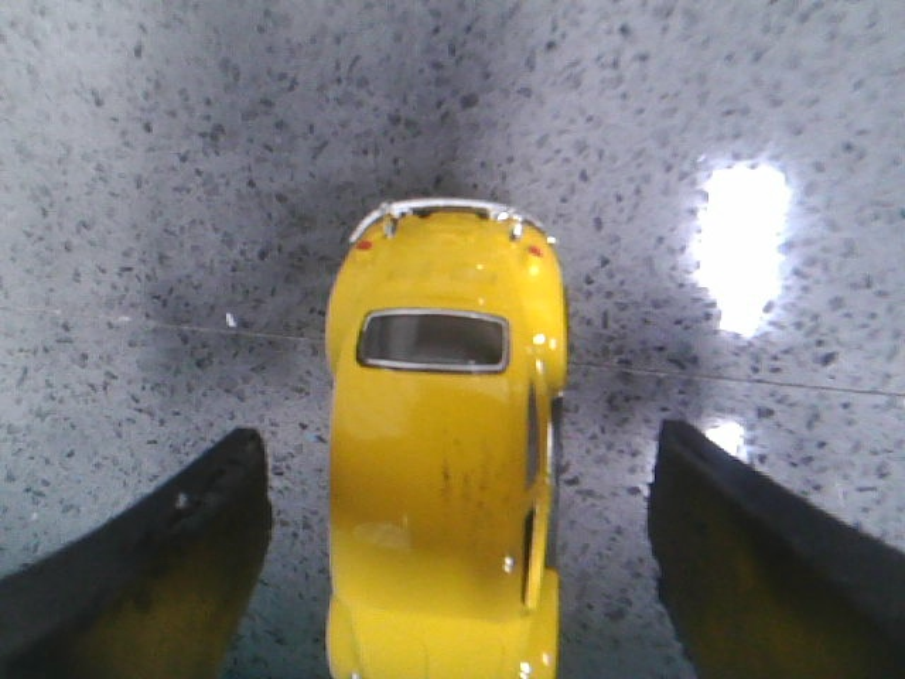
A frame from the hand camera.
Operator: Which would a vertical shutter slit moving right-to-left across the frame expose first, the bright glare strip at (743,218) or the yellow beetle?
Robot: the bright glare strip
Operator: Which side of the bright glare strip, left or right from the camera's view, can a gripper come in from sideways with no risk of bumping the yellow beetle?
Robot: right
Operator: If you slide a card upward over the picture from the bottom, which of the bright glare strip or the yellow beetle disappears sooner?
Robot: the yellow beetle
